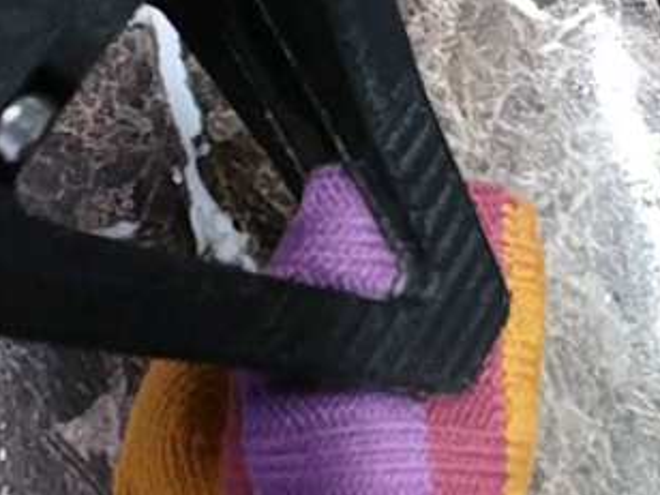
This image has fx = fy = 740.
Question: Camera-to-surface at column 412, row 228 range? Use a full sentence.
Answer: The camera depth at the surface at column 412, row 228 is 8.2 centimeters.

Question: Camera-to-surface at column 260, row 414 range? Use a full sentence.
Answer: The camera depth at the surface at column 260, row 414 is 8.8 centimeters.

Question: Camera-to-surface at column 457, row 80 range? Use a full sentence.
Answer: The camera depth at the surface at column 457, row 80 is 13.4 centimeters.

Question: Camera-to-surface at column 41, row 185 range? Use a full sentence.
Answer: The camera depth at the surface at column 41, row 185 is 14.9 centimeters.

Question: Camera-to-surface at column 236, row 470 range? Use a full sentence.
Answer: The camera depth at the surface at column 236, row 470 is 9.0 centimeters.

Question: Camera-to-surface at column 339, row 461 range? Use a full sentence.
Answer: The camera depth at the surface at column 339, row 461 is 8.3 centimeters.

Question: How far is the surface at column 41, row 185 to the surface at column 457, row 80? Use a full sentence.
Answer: The actual distance between the surface at column 41, row 185 and the surface at column 457, row 80 is close to 8.9 centimeters.

